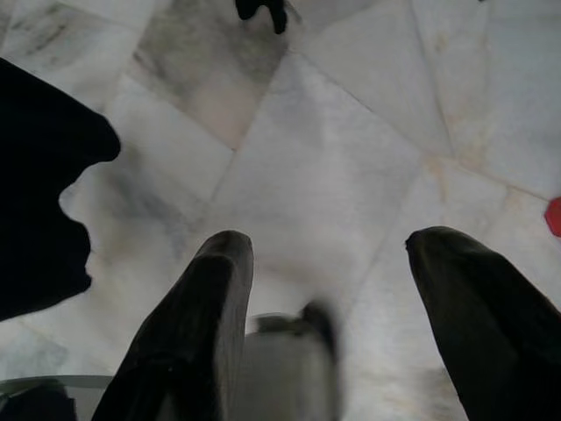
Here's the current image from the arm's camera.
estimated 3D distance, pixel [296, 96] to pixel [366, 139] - 15.3cm
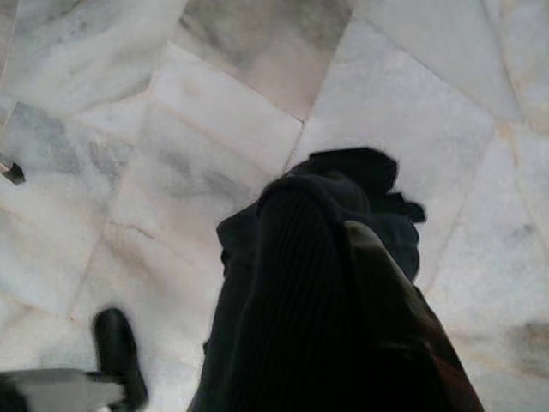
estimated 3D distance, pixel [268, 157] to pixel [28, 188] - 48.3cm
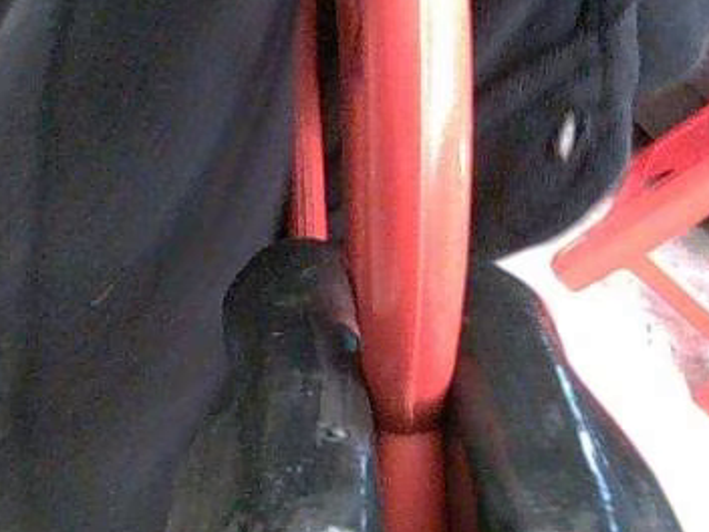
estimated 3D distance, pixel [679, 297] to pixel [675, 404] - 16.5cm
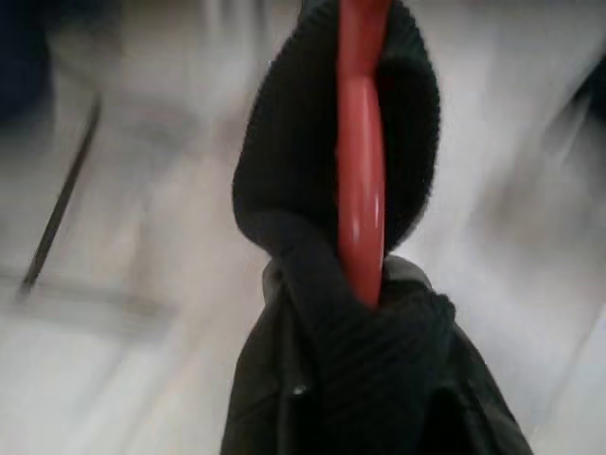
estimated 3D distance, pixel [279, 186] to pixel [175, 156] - 85.2cm
